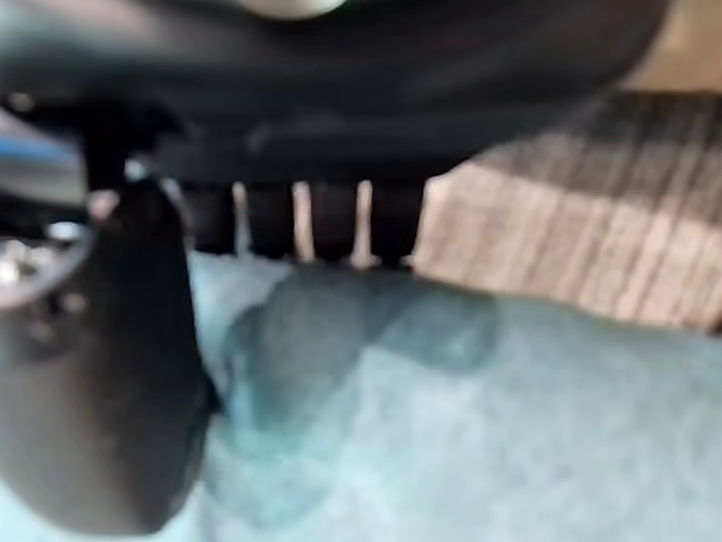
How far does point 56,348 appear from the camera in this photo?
0.147 feet

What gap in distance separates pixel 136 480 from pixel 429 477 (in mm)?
64

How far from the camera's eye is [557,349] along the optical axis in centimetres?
10.4

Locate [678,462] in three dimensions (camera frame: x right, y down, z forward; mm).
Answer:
(68, 41, 96)

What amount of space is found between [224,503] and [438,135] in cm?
9.2

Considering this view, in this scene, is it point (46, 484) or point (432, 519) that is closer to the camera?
point (46, 484)

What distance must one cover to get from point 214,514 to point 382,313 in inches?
2.45

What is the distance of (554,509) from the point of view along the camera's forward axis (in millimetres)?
96

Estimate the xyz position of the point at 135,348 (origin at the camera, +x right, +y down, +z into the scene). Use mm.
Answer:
(-30, 10, 53)

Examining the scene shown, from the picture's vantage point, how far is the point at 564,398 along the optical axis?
0.327 ft

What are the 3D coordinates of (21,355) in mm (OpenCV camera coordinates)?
(-37, 9, 43)

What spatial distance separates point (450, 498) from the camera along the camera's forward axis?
9.8cm

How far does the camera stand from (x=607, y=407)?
99 millimetres

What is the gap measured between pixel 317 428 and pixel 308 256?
0.158 ft

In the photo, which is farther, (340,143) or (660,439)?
(660,439)

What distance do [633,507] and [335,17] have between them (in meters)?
0.111

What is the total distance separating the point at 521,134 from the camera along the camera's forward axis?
0.217ft

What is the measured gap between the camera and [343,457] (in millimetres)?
98

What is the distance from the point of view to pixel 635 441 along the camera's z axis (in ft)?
0.318

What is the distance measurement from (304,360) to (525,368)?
5.3 cm
